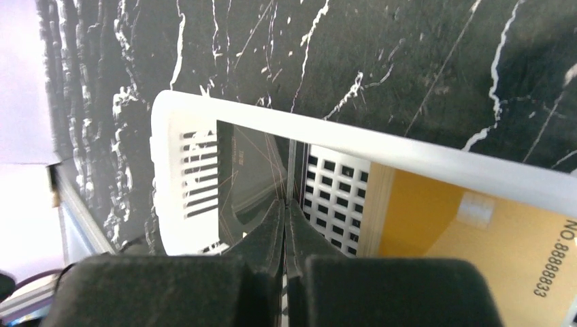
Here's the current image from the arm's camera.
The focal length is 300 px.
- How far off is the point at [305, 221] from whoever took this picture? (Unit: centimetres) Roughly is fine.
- about 11 centimetres
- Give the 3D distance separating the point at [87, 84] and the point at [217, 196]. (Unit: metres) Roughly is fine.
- about 0.26 metres
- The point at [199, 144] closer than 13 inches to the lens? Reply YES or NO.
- YES
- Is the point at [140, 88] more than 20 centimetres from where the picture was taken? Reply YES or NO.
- YES
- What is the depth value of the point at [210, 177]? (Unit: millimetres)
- about 187 millimetres
